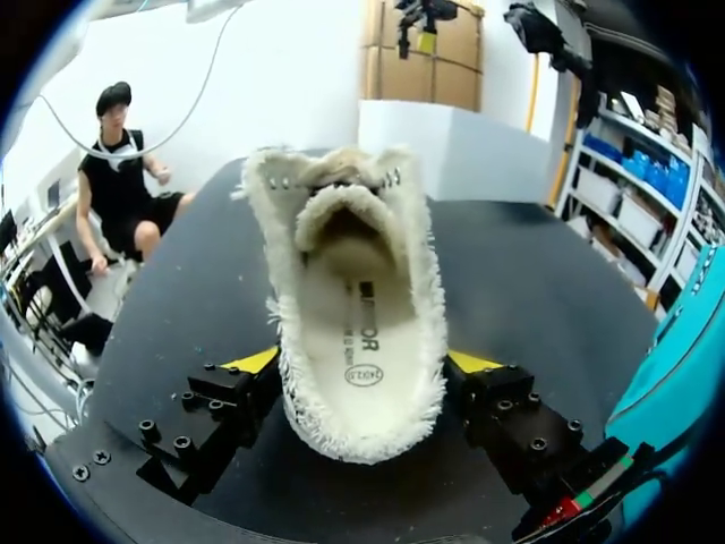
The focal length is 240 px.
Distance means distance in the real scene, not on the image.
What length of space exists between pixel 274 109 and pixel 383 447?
5.038ft

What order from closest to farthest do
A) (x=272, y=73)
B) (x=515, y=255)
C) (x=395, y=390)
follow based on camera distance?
1. (x=395, y=390)
2. (x=515, y=255)
3. (x=272, y=73)

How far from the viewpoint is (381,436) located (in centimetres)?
7.2

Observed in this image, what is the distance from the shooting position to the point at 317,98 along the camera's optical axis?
113.5 centimetres

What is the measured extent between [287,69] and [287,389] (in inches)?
60.63

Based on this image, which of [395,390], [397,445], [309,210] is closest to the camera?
[397,445]

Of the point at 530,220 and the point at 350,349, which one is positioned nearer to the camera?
the point at 350,349

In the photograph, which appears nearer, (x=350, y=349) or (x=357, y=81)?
(x=350, y=349)

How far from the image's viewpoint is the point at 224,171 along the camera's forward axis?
44.1 cm

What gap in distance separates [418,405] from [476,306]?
11.8 cm

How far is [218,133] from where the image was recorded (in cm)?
110.5

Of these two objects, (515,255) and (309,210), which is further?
(515,255)

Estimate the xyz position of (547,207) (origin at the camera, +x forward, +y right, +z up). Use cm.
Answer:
(147.4, 150.8, 48.5)

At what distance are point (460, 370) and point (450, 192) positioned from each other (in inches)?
11.95

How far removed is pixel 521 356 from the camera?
13.2 centimetres

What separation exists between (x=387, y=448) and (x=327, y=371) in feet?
0.149

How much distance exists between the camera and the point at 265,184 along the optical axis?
4.26 inches

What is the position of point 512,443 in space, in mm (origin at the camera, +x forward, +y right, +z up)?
(43, 42, -49)

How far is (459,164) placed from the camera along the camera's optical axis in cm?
30.1

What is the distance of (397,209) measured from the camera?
0.122 m

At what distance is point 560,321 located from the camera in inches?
6.15

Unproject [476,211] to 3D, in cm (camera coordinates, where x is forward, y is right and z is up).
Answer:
(31.9, 16.9, 8.3)

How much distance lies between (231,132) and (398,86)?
3.340ft
